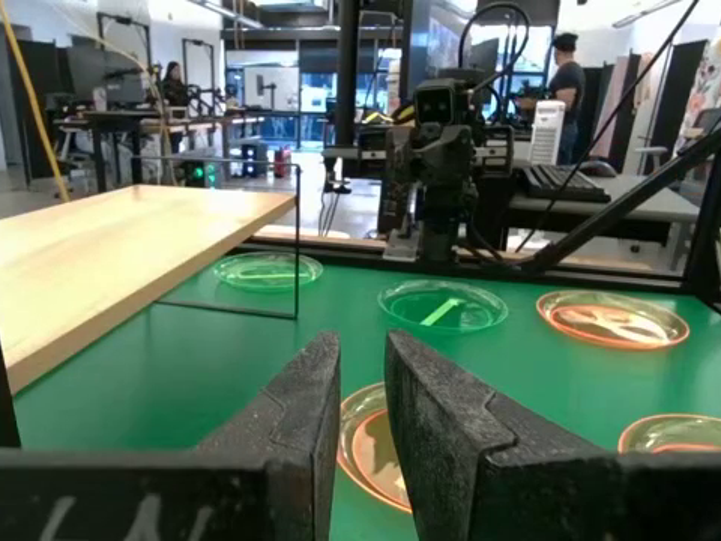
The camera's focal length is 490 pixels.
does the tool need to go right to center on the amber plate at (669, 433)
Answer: Yes
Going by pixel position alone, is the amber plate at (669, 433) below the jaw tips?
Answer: Yes
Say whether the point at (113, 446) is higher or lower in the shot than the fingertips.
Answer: Lower
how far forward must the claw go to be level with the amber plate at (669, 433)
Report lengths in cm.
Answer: 22.3
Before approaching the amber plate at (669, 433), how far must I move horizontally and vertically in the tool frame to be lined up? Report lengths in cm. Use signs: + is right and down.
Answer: 26.7, 19.5
